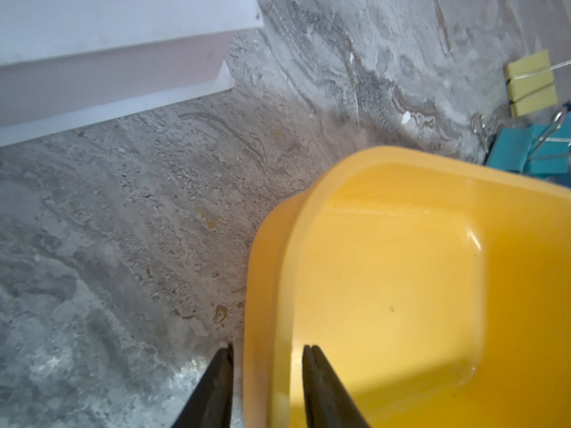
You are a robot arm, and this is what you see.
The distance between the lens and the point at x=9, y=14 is 2.2 in.
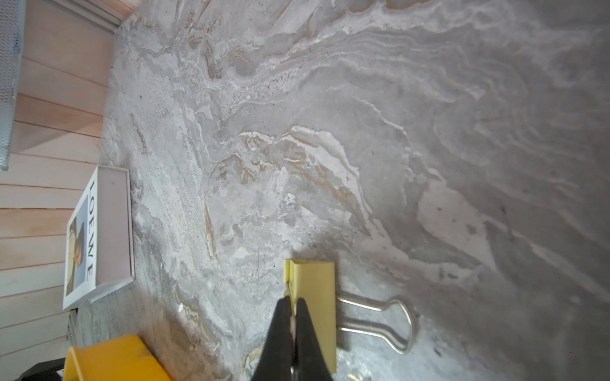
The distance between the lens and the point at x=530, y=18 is 3.2 in.
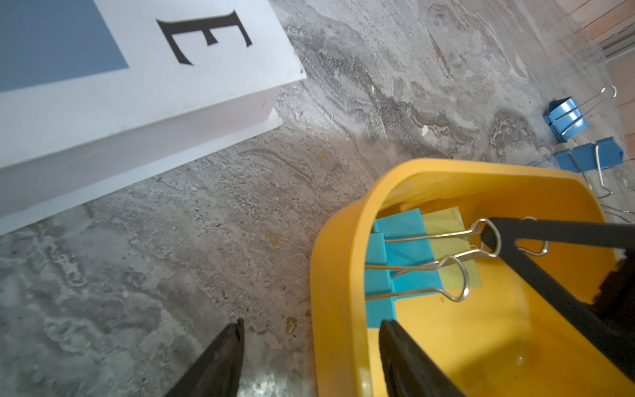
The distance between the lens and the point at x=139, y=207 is 4.1 in.
